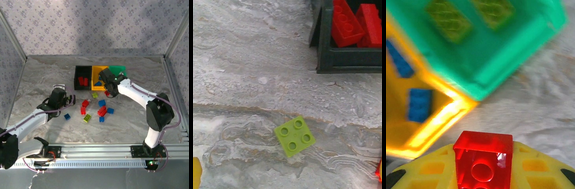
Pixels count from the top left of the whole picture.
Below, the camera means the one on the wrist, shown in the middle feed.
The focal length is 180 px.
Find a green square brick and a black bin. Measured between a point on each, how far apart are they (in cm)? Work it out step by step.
Green square brick: at (295, 135), depth ≈ 17.9 cm
Black bin: at (367, 57), depth ≈ 19.6 cm
Difference across the image ≈ 11.5 cm
Depth difference = 19.6 − 17.9 = 1.7 cm
Distance = √(difference across the image² + depth difference²) = √(11.5² + 1.7²) = 11.6 cm
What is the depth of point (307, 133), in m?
0.177
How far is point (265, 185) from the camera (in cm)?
17.9
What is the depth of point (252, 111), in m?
0.205
